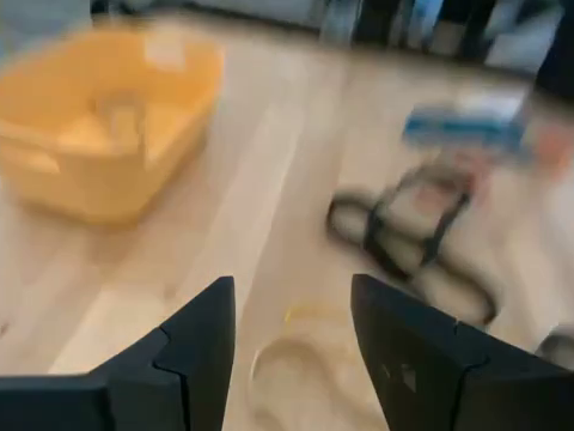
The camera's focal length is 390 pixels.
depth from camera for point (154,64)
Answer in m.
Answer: 0.384 m
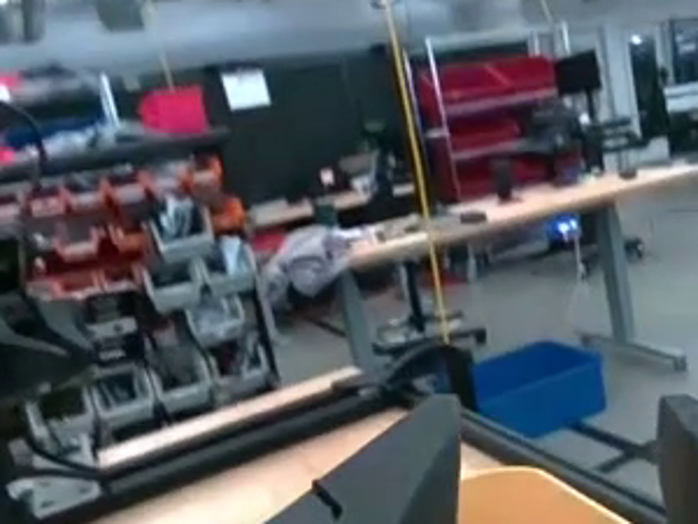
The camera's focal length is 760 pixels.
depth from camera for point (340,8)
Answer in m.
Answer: 5.108 m
